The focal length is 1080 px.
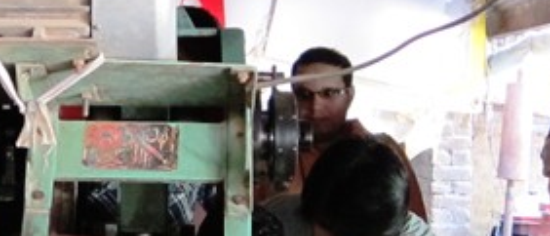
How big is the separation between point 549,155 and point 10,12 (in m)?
1.70

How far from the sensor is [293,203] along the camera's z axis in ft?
8.33

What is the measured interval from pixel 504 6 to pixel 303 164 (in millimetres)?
2846

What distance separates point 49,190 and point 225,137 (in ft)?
0.78

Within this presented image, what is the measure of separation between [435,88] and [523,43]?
105 cm

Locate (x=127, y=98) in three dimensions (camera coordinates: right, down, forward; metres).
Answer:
(-0.20, -0.03, 1.47)

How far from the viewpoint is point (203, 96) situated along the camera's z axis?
1.47 m

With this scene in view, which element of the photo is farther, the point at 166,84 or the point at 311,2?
the point at 311,2

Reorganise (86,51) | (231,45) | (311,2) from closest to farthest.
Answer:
(86,51)
(231,45)
(311,2)

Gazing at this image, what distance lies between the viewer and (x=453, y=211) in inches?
259

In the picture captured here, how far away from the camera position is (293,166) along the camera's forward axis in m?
1.50

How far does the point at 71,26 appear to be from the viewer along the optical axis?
1.32 metres

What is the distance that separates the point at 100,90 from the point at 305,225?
1100mm

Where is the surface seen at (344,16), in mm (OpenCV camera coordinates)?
(322, -477, 5192)

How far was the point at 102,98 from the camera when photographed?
1.45 meters

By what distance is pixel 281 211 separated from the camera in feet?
8.25

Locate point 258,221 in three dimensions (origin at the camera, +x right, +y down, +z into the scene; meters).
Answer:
(-0.03, 0.20, 2.13)

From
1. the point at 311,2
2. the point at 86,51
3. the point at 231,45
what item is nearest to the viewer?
the point at 86,51

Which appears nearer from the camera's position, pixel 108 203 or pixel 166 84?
pixel 166 84

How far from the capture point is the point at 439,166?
6.55m

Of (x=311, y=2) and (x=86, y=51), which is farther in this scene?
(x=311, y=2)

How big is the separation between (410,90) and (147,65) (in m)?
4.00

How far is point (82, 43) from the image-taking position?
1324mm
